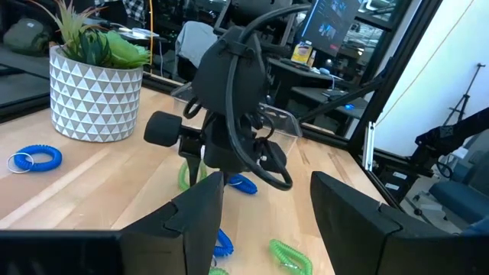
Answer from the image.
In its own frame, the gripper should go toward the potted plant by twenty-three centimetres to the left and four centimetres up.
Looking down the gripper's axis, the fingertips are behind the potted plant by twenty-eight centimetres.
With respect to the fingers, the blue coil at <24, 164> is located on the left.
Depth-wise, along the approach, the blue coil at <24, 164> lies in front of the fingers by eighteen centimetres.
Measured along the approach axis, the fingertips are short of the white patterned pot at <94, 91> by twenty-seven centimetres.
